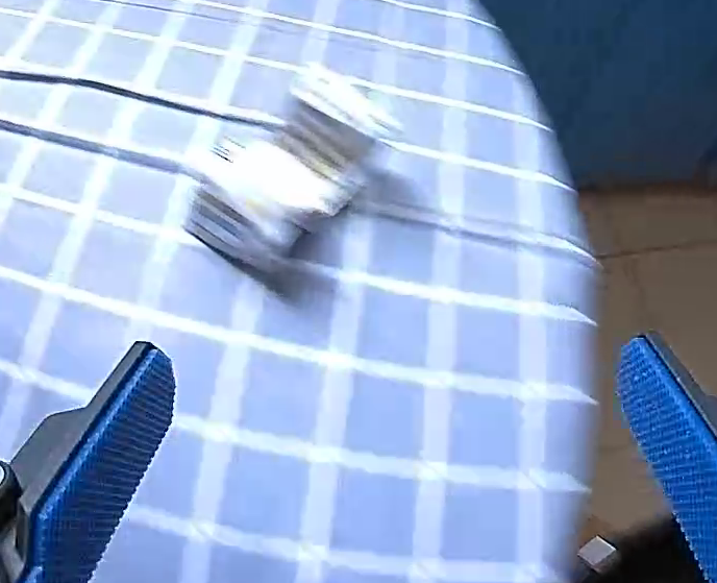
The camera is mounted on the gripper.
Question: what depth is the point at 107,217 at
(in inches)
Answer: 7.0

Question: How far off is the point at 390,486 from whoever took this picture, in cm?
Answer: 15.8

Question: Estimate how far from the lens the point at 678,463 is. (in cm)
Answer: 8.9

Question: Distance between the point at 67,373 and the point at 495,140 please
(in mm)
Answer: 157

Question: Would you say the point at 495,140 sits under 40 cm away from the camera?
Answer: Yes

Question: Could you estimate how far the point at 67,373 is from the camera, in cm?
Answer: 15.5

